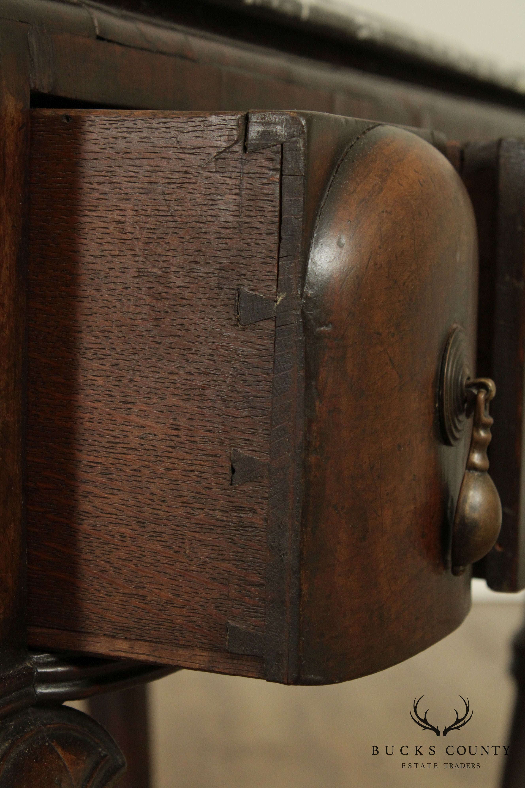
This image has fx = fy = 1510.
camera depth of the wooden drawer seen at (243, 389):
364 millimeters
